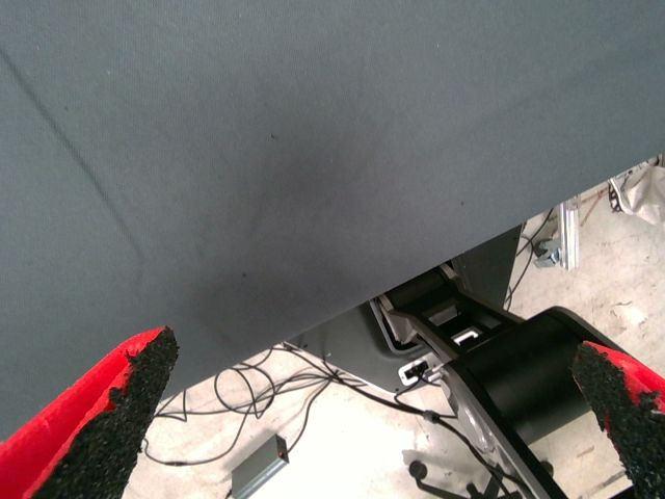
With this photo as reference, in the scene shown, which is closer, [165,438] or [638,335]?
[165,438]

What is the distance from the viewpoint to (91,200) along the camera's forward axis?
0.15 m

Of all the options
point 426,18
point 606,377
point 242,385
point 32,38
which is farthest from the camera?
point 242,385

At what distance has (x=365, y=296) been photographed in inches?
7.80

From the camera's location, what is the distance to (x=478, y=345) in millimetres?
525

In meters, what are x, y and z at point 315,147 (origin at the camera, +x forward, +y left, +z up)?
(0.167, 0.010, 0.044)

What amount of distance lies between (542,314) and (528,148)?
0.37m

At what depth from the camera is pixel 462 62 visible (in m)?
0.17

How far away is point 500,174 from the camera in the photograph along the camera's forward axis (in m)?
0.19

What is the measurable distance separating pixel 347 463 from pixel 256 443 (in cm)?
36.5

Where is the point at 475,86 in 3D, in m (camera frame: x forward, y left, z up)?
(0.174, -0.059, 0.072)

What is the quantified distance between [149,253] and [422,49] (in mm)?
139

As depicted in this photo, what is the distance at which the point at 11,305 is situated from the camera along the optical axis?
0.16 metres

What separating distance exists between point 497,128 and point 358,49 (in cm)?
7.3

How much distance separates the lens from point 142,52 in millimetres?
141

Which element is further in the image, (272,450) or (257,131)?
(272,450)

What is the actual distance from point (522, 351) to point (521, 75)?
1.210ft

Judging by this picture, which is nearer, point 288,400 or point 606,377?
point 606,377

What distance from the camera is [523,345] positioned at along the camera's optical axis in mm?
469

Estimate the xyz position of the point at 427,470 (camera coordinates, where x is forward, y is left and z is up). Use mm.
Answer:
(1593, -350, -860)

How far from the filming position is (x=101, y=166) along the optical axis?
150mm

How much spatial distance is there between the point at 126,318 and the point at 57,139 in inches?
2.98

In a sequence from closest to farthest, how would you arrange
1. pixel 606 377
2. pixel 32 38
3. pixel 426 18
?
pixel 606 377, pixel 32 38, pixel 426 18
